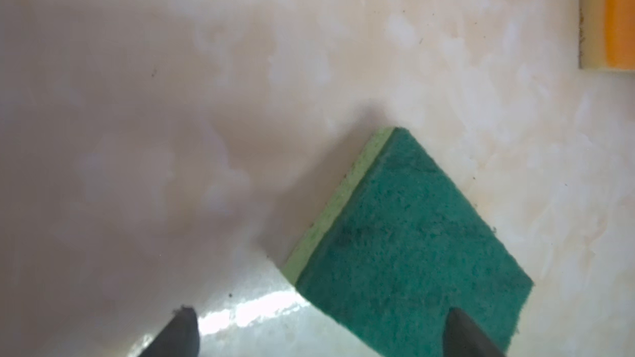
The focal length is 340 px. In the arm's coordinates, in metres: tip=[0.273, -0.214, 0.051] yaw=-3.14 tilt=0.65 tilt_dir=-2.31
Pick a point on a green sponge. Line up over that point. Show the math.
Green sponge: at (408, 245)
Going straight down, the gripper lands at: (264, 275)
Gap right in the picture ≈ 0.052 m
Gap up in the picture ≈ 0.009 m
Picture right, in the arm's axes = (cos(yaw), sin(yaw)) = (cos(-3.14), sin(-3.14)) = (-1.000, -0.002)
Picture up, in the arm's axes = (-sin(yaw), cos(yaw)) = (0.002, -1.000)
Move = gap right × picture right + gap up × picture up = 0.052 × (-1.000, -0.002) + 0.009 × (0.002, -1.000) = (-0.052, -0.009) m
Target = tip + move = (0.273, -0.214) + (-0.052, -0.009) = (0.221, -0.223) m
Distance to move = √((-0.052)² + (-0.009)²) = 0.053 m
Lined up before moving (within 0.02 m)? 0.053 ≥ 0.02, so no
